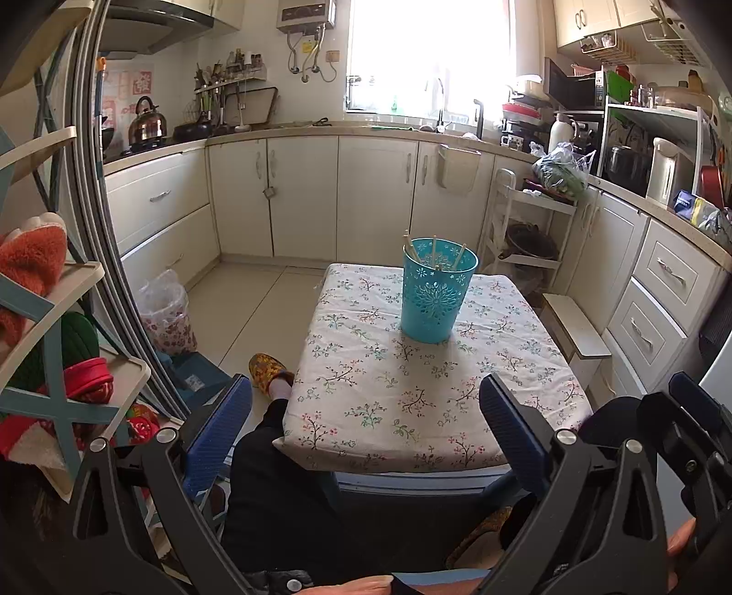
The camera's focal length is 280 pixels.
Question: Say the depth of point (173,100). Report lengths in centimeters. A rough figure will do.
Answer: 120

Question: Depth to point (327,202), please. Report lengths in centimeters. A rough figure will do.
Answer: 133

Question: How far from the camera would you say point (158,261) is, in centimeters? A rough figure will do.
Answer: 102

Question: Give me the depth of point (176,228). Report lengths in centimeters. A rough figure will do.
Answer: 112

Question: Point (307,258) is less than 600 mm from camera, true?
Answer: no

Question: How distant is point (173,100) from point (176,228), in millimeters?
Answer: 1054

